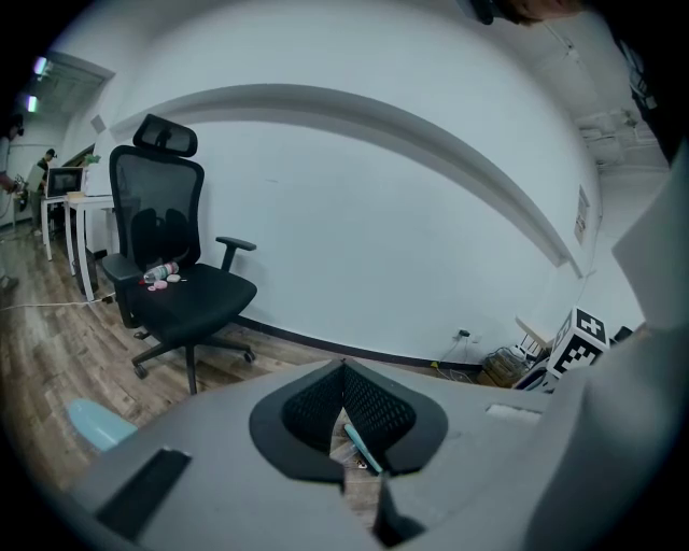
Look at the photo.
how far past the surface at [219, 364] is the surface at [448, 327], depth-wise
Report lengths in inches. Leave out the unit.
14.6

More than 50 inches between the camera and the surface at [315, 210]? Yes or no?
No

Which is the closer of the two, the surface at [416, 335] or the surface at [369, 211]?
surface at [369, 211]

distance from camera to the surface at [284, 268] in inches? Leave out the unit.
37.0

